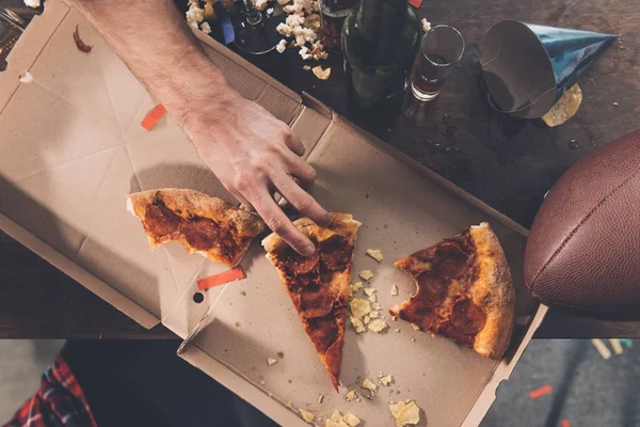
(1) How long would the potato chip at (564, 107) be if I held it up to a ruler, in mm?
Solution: 49
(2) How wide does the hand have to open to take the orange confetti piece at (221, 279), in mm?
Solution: 11
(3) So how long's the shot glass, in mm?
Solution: 79
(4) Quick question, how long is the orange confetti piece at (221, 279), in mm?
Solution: 48
